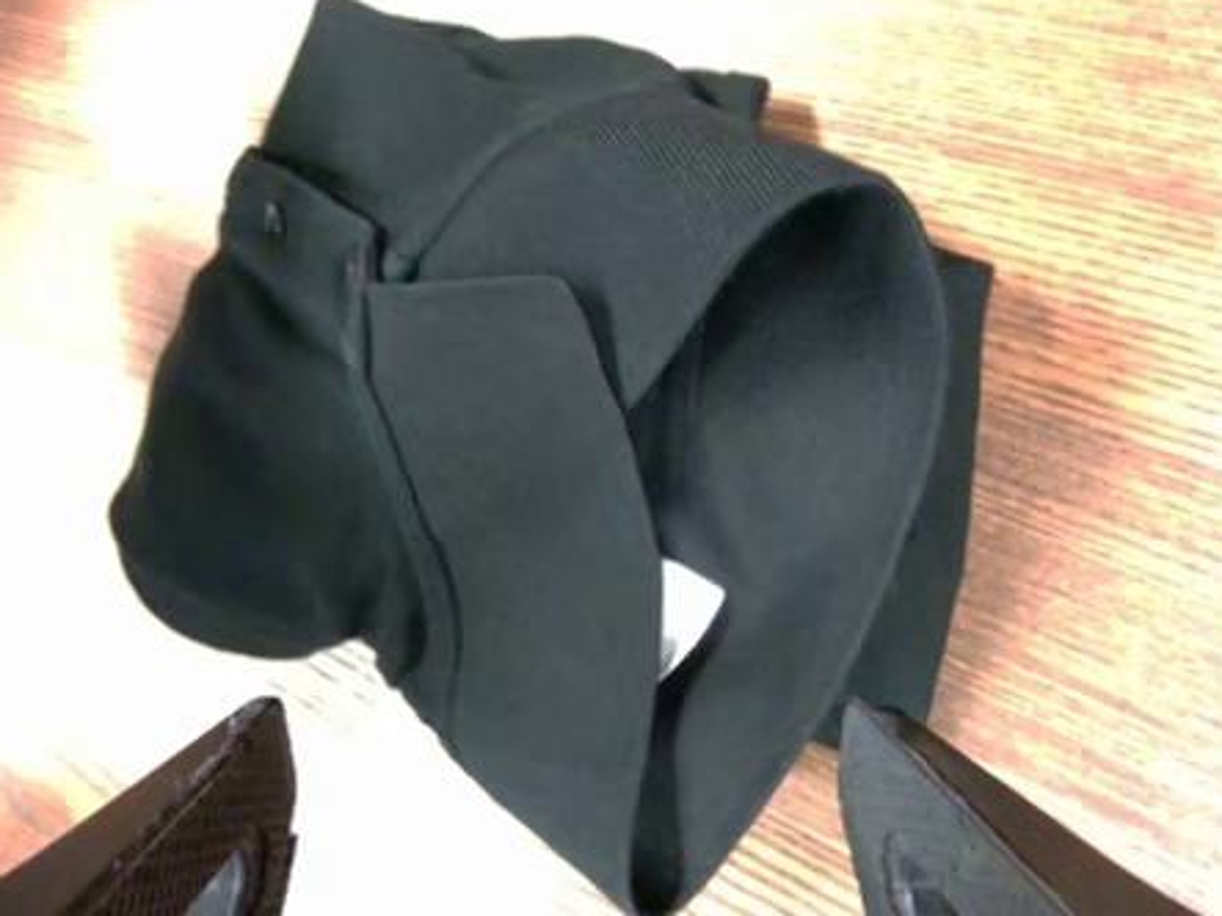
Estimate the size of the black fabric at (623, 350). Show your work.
Real size: about 19.3 cm
Edge pixels: (435, 728), (758, 81)
Size in pixels = sqrt((758 - 435)^2 + (728 - 81)^2) = 723 px
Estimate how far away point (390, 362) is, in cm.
23.6
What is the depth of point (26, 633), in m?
0.35
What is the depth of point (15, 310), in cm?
35.2
